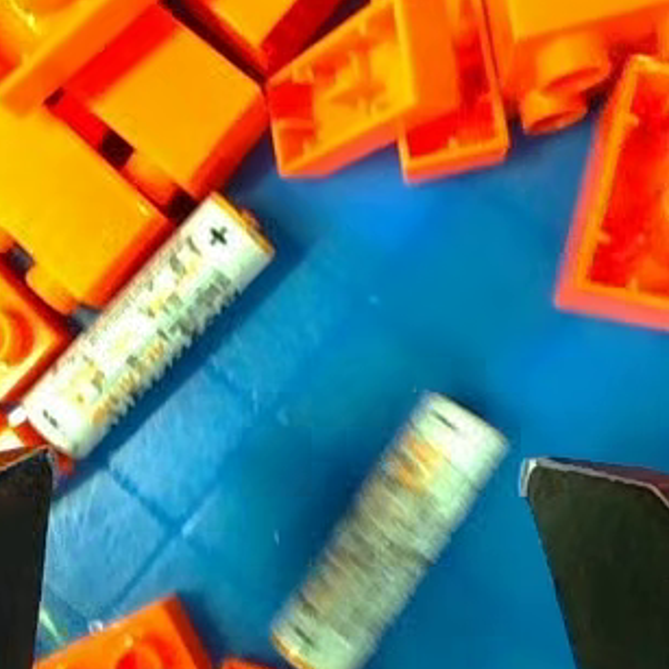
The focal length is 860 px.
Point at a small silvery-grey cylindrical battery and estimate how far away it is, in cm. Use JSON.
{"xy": [386, 539], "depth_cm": 13.2}
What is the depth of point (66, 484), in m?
0.148
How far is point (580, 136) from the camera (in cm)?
13.0
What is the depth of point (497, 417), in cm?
13.5
